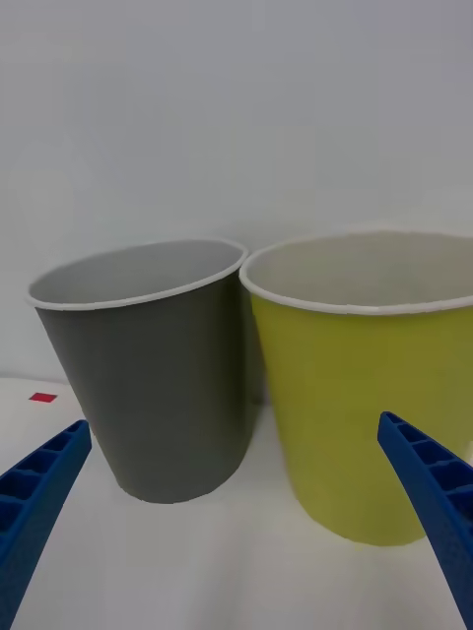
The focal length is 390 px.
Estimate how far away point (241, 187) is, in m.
0.407
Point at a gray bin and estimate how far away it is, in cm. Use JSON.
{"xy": [158, 369], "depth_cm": 31.6}
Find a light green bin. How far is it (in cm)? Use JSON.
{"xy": [374, 394], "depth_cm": 25.1}
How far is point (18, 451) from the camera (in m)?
0.494
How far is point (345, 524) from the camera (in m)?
0.331
